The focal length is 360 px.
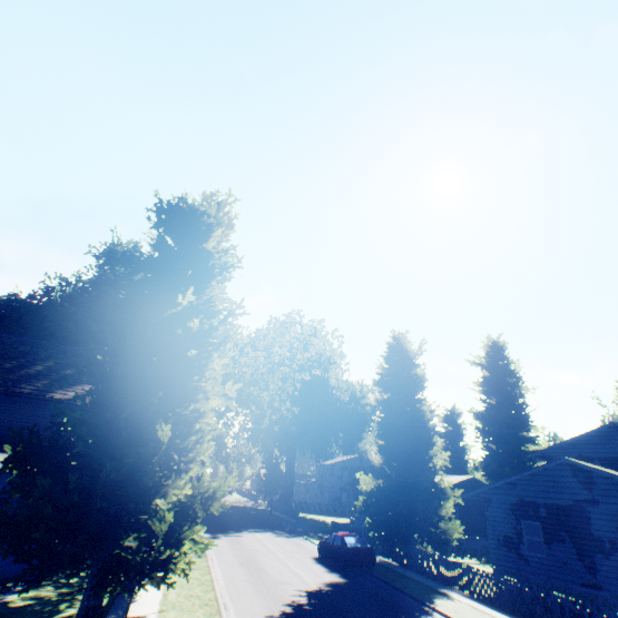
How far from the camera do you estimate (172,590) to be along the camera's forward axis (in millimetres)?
13823

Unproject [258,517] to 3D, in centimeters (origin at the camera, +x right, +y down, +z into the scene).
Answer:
(-618, 2558, 4536)

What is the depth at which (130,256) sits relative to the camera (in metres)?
14.5

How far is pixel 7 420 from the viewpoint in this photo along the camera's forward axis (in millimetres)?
19495

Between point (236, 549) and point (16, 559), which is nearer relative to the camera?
point (16, 559)

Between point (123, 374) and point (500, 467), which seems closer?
point (123, 374)

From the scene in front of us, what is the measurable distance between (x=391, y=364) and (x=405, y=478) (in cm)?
807

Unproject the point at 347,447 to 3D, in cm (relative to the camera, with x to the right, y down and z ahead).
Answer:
(631, 2220, 5876)

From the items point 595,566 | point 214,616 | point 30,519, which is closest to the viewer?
point 30,519

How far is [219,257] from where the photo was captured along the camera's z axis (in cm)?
1547

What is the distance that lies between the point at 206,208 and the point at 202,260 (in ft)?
10.1

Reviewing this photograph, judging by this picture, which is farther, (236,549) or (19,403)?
(236,549)

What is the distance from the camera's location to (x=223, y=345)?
14013 millimetres

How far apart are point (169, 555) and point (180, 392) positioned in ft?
15.2

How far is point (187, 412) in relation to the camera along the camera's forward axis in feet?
44.0

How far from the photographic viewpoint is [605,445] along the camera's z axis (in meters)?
26.4

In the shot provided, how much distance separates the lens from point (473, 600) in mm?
17072

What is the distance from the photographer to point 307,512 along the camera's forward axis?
61567 millimetres

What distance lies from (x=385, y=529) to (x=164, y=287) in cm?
2037

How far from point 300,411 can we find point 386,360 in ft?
93.5

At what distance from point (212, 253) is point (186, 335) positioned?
3.66 m

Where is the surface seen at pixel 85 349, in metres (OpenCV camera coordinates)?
(-16.33, 2.87, 26.31)

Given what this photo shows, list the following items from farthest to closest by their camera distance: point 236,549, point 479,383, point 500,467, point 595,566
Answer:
1. point 479,383
2. point 500,467
3. point 236,549
4. point 595,566
